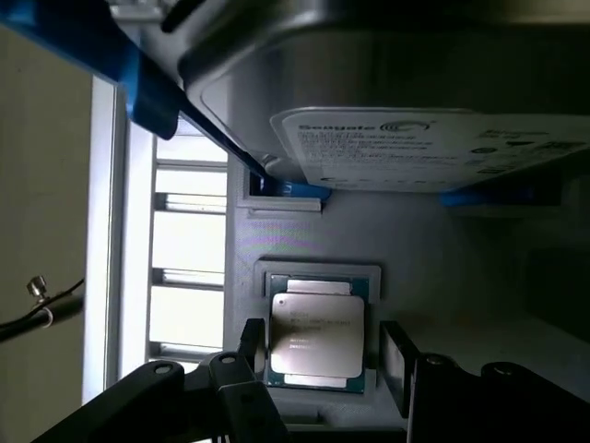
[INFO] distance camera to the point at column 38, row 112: 1.096 m
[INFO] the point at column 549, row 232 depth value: 0.165 m
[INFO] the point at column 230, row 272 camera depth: 0.179 m
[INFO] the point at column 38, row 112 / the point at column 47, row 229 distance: 0.359 m
